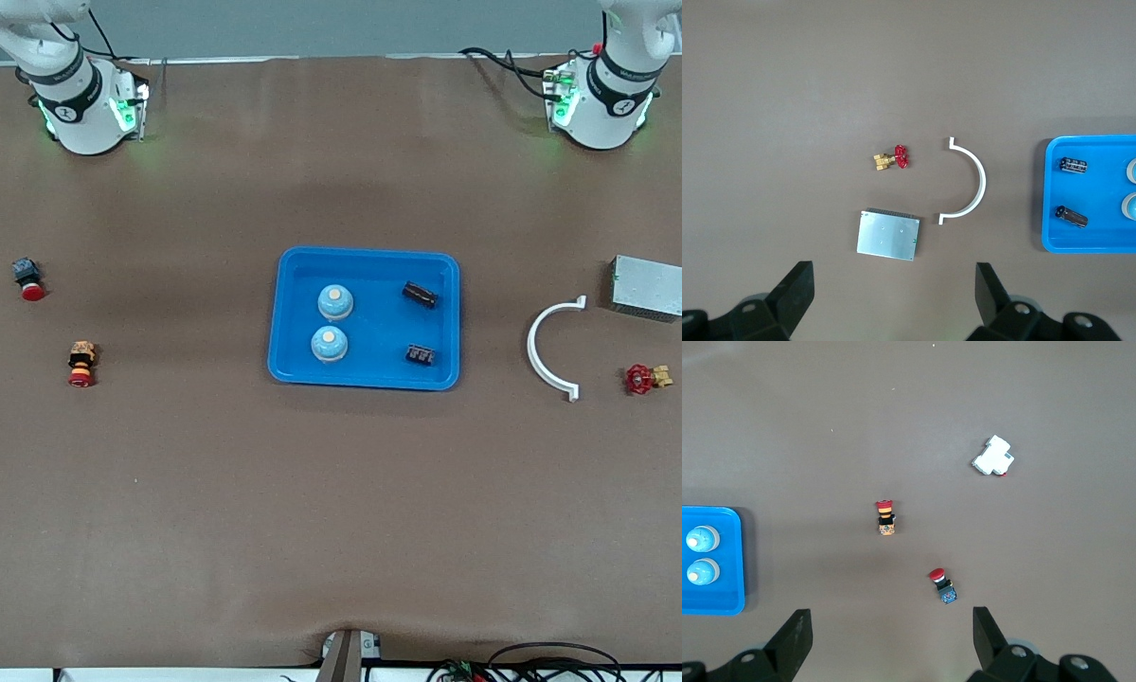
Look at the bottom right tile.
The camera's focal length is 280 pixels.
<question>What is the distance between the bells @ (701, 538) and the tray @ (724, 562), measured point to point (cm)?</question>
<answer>8.1 cm</answer>
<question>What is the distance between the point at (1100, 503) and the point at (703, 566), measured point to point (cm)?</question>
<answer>94.6 cm</answer>
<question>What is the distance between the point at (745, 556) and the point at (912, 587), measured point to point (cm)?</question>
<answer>41.9 cm</answer>
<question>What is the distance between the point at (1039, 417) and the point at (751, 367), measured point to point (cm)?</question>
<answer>66.5 cm</answer>
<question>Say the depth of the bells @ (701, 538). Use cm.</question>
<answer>63.1 cm</answer>
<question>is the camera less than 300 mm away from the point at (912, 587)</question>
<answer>no</answer>
